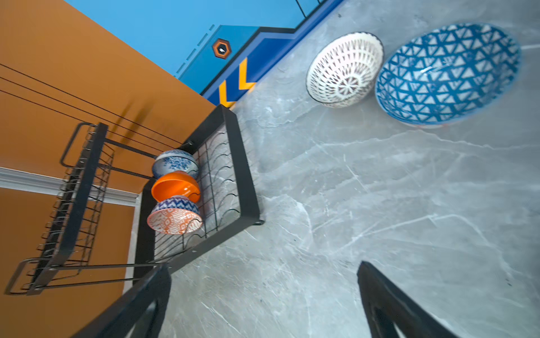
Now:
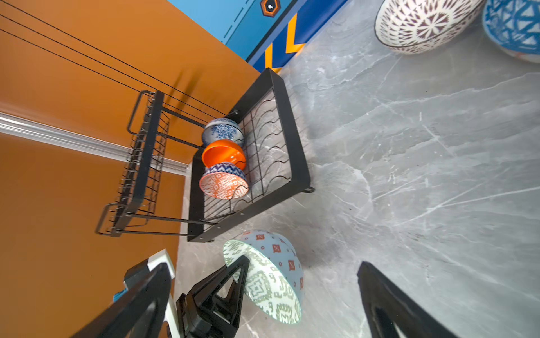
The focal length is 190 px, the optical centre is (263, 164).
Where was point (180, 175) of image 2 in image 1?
[128, 206]
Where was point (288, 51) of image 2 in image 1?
[241, 87]
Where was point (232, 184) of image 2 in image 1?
[185, 217]
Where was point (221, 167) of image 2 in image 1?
[172, 203]
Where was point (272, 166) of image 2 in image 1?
[226, 198]
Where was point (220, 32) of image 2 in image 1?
[173, 68]
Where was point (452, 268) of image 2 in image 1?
hidden
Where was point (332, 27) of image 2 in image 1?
[277, 73]
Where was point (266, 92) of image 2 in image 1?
[220, 125]
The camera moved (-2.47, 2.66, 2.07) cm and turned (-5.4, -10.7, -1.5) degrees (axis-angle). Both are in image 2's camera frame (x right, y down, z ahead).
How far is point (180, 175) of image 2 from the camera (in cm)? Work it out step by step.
Same point in image 1: (128, 206)
Lens distortion: small
With the camera's turn undone = (128, 206) rotated by (5.4, 10.7, 1.5) degrees = (176, 182)
Disparity in y = 182 - 175 = 7 px, too small to triangulate
Depth by eye ~ 94.5 cm
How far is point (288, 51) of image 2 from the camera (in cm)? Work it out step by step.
Same point in image 1: (241, 87)
Lens distortion: small, but non-square pixels can throw off triangulation
Depth by eye ~ 51.5 cm
